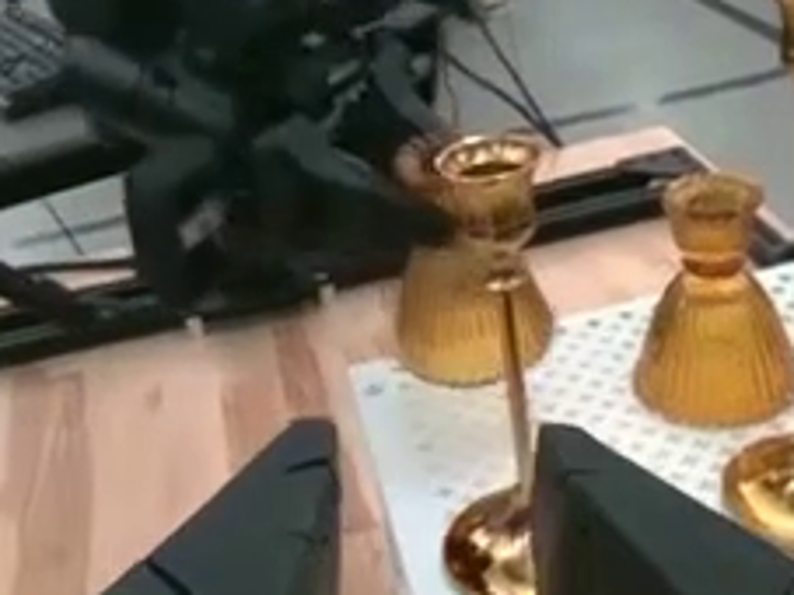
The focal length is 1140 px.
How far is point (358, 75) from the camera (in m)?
0.488
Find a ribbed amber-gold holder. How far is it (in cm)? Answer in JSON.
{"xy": [715, 376], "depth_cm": 46.5}
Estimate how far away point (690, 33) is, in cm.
391.1
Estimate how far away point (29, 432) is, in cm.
81.9
